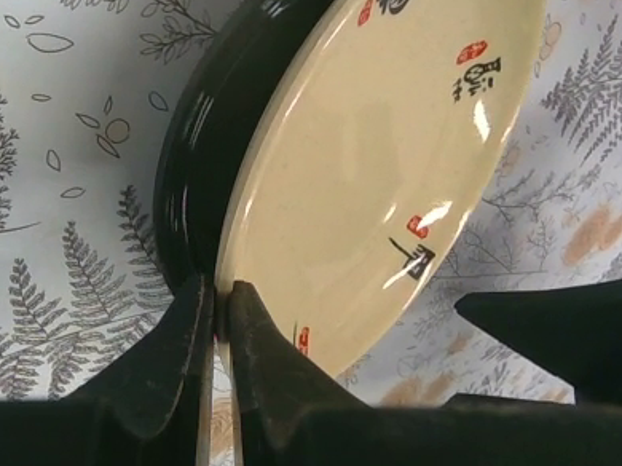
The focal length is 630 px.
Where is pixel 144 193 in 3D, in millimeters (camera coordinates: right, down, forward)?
(-50, -12, 185)

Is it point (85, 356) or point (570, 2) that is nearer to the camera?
point (85, 356)

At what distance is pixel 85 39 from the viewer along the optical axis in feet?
0.48

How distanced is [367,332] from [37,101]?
0.14 m

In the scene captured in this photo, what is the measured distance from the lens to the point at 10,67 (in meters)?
0.14

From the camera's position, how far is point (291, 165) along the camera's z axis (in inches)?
6.59

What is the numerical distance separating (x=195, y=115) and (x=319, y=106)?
0.03 metres

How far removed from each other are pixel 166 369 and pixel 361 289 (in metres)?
0.15

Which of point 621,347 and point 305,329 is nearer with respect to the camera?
point 305,329

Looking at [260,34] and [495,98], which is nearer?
[260,34]

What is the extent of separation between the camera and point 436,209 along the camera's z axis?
24.7 centimetres

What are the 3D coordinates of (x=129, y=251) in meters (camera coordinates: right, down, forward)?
(-0.057, 0.006, 0.192)

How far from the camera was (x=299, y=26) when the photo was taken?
0.545 ft

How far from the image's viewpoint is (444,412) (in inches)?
1.38

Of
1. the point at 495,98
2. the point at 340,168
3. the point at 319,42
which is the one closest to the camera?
the point at 319,42

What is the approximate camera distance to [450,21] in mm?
193

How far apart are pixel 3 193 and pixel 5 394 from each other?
0.07 metres

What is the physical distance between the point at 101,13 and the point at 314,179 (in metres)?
0.07

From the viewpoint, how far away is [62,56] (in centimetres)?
14.6

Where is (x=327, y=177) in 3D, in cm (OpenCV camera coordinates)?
(0.5, -1.6, 18.8)

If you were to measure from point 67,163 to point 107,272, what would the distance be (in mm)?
43

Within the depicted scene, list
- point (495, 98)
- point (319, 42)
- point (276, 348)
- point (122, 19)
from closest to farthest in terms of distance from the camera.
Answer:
point (276, 348), point (319, 42), point (122, 19), point (495, 98)

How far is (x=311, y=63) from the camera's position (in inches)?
5.04
